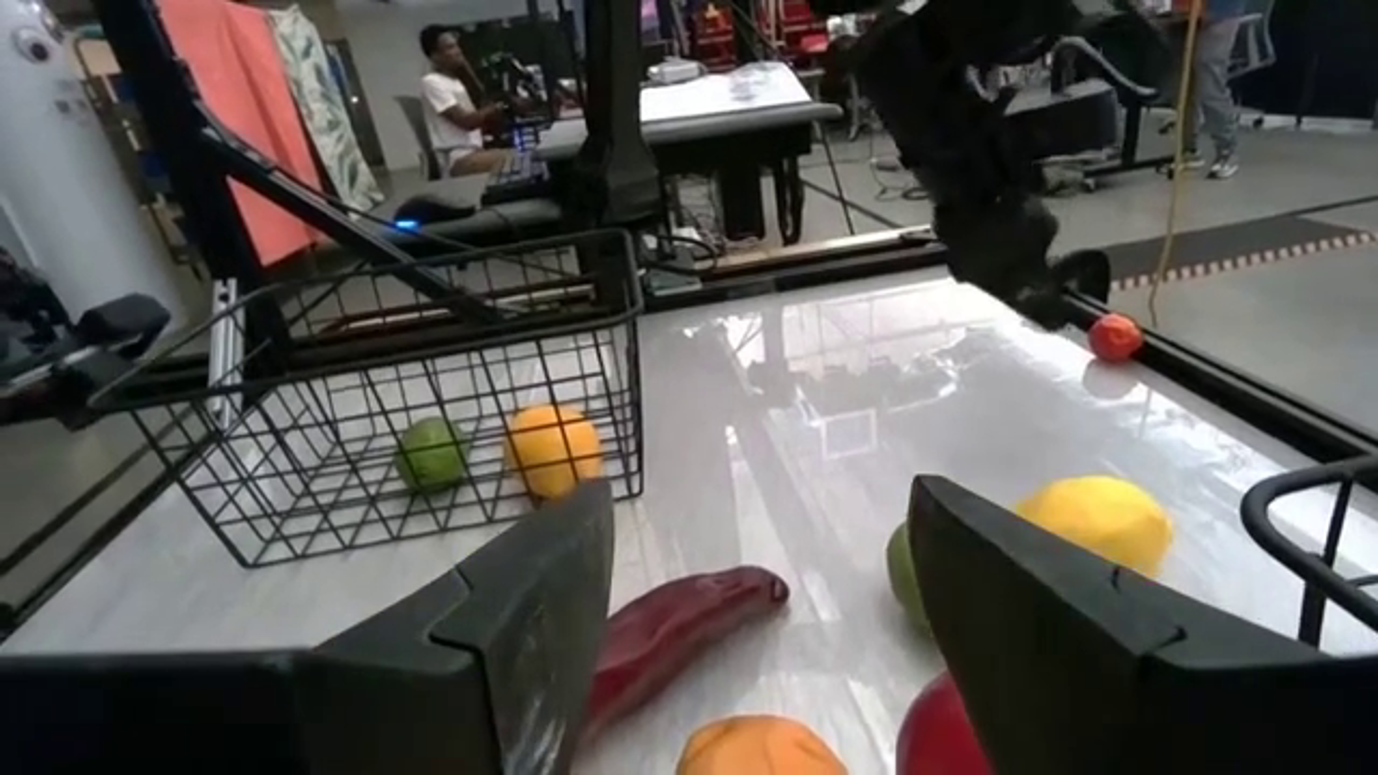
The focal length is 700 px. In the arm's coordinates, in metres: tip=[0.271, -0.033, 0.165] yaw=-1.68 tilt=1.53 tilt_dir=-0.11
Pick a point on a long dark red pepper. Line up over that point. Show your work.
Long dark red pepper: pixel (677, 621)
Going straight down, the gripper lands: below the image
Gap right in the image ≈ -0.035 m
Gap up in the image ≈ 0.131 m
Image right, in the arm's axes = (cos(yaw), sin(yaw)) = (cos(-1.68), sin(-1.68)) = (-0.109, -0.994)
Image up, in the arm's axes = (-sin(yaw), cos(yaw)) = (0.994, -0.109)
Move = gap right * image right + gap up * image up = -0.035 * (-0.109, -0.994) + 0.131 * (0.994, -0.109) = (0.134, 0.021) m
New position = tip + move = (0.271, -0.033) + (0.134, 0.021) = (0.405, -0.012) m
Distance to move = sqrt(0.134^2 + 0.021^2) = 0.136 m
Lined up to begin with (within 0.02 m)? 0.136 >= 0.02, so no
